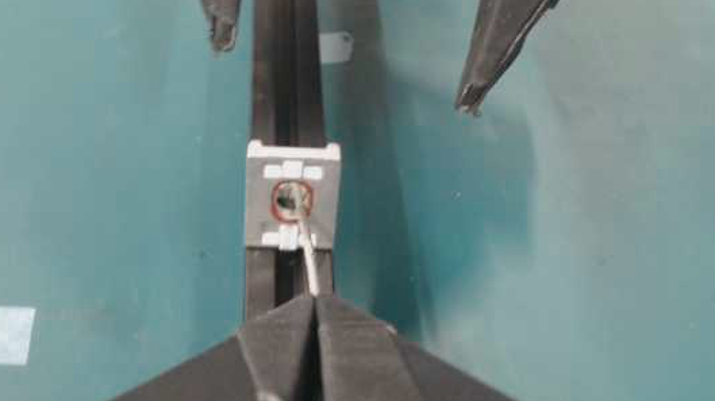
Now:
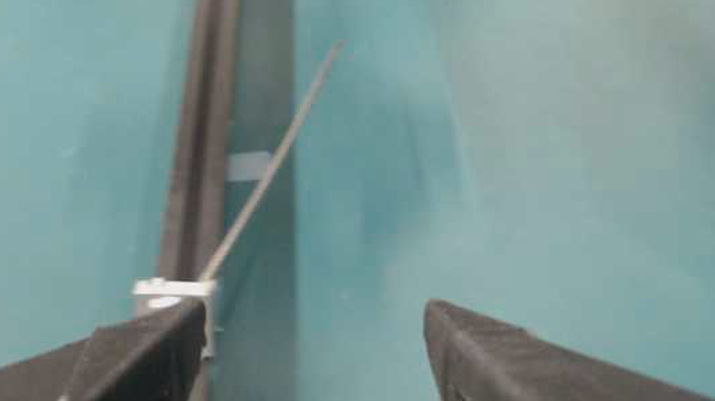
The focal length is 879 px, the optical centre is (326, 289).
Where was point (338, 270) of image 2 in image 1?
[449, 165]
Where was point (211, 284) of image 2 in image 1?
[331, 150]
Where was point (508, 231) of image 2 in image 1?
[643, 124]
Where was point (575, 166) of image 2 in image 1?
[709, 55]
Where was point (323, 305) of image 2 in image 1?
[437, 204]
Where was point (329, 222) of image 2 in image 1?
[431, 111]
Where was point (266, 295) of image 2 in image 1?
[367, 191]
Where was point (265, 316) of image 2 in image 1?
[368, 216]
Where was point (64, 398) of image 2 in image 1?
on the gripper
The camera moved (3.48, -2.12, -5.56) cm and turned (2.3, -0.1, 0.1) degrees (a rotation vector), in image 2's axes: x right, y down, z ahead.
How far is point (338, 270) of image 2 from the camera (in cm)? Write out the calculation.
In image 1: (449, 165)
Lens distortion: small
Corrected for the turn = (449, 165) rotated by (-2.3, 0.1, -0.1) degrees = (450, 201)
Disparity in x = 450 - 338 = 112 px
Pixels from centre = 450 - 326 = 124 px
Depth = (focal length · move right - pixels from centre · move ahead) / disparity = (879 · 3.48 - 124 · (-5.56)) / 112 = (3058.92 - (-689.44)) / 112 = 3748.36 / 112 = 33.5 cm
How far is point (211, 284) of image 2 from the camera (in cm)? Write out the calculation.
In image 1: (331, 150)
Lens distortion: small
Corrected for the turn = (331, 150) rotated by (-2.3, 0.1, -0.1) degrees = (332, 186)
Disparity in x = 332 - 211 = 121 px
Pixels from centre = 332 - 326 = 6 px
Depth = (focal length · move right - pixels from centre · move ahead) / disparity = (879 · 3.48 - 6 · (-5.56)) / 121 = (3058.92 - (-33.36)) / 121 = 3092.28 / 121 = 25.6 cm
